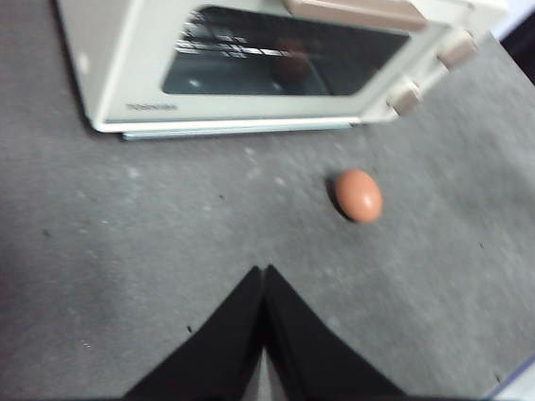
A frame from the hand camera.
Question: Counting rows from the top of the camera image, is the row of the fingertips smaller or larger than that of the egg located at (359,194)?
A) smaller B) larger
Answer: B) larger

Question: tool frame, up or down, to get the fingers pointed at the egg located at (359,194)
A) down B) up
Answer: A) down

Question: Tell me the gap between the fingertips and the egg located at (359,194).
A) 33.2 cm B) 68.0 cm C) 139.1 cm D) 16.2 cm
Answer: A) 33.2 cm

